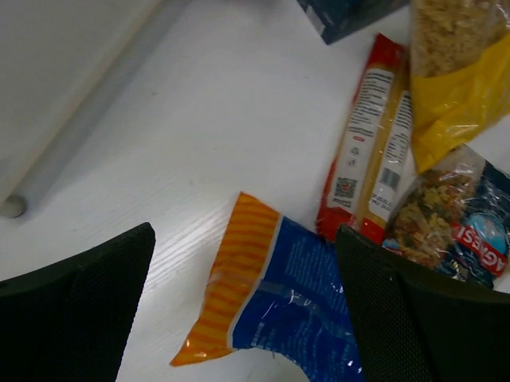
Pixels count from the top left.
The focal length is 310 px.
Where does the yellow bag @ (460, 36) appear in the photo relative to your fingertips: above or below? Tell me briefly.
The yellow bag @ (460, 36) appears above the fingertips in the photo.
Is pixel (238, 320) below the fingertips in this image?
Yes.
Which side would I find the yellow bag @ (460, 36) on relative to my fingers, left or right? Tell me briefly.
Right!
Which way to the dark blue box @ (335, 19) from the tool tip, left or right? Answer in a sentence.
The answer is right.
